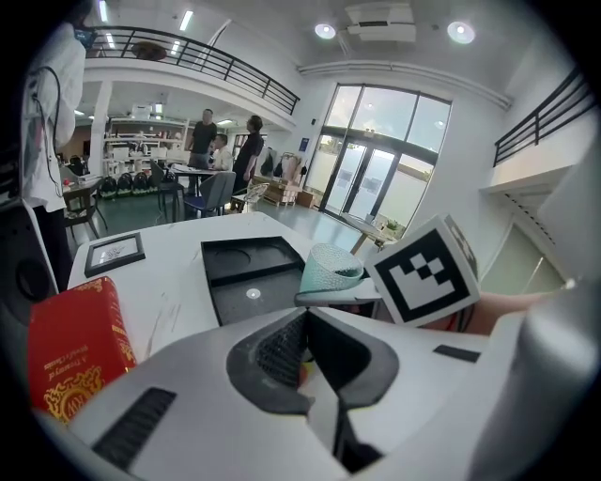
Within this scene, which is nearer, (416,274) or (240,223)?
(416,274)

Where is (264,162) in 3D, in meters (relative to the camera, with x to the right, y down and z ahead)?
(-1.262, -2.636, 4.384)

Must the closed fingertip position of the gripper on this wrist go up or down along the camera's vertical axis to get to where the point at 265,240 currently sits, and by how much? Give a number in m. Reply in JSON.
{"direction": "up", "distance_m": 0.049}

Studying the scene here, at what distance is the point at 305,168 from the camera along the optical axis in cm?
415.1

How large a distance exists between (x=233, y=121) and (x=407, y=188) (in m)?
5.680

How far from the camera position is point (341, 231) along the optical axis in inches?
130.42

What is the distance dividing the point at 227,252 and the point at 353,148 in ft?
14.561

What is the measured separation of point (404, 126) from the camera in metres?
2.623

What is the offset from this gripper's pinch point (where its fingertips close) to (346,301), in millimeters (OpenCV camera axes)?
(36, 7, 19)

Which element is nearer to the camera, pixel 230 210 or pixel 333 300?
pixel 333 300

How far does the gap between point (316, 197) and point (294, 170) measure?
1.105m

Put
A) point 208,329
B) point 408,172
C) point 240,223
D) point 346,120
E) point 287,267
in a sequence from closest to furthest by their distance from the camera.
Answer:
point 208,329 < point 287,267 < point 240,223 < point 408,172 < point 346,120

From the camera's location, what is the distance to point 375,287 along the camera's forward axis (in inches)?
4.97

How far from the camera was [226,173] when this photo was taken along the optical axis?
48.44 inches

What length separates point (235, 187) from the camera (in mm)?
1802

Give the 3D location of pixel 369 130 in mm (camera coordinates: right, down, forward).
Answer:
(1887, -3047, 3140)

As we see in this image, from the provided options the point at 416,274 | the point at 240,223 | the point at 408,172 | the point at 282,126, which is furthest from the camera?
the point at 282,126

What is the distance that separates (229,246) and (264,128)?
6.027 meters

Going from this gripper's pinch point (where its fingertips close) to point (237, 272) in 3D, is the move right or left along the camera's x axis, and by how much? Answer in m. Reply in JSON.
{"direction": "left", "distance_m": 0.135}

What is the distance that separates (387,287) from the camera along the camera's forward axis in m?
0.099

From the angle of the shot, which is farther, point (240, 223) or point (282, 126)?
point (282, 126)

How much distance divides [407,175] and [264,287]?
13.828ft

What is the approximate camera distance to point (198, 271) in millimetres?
257

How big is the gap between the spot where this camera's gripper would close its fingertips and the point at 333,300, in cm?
3.9

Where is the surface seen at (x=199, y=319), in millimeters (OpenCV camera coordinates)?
(-161, 128, 178)

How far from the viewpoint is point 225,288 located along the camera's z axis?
24.2 centimetres

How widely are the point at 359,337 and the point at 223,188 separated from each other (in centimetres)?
160.6
